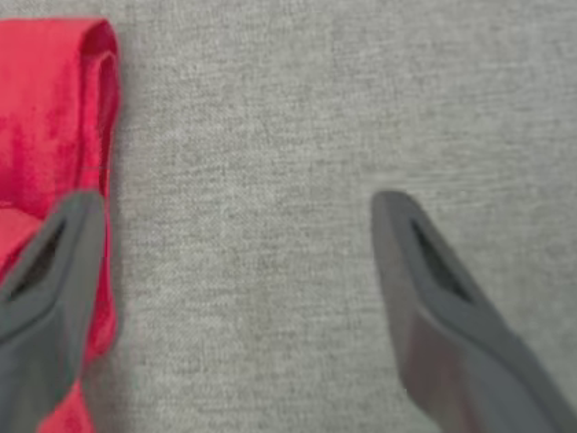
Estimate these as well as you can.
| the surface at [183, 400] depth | 16.6 cm |
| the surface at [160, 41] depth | 18.1 cm |
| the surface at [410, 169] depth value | 16.7 cm |
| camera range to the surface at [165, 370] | 16.8 cm |
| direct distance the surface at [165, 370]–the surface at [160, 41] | 8.8 cm |
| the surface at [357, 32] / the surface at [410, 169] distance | 3.9 cm |
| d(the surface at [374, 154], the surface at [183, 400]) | 7.7 cm |
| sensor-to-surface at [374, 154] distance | 16.9 cm |
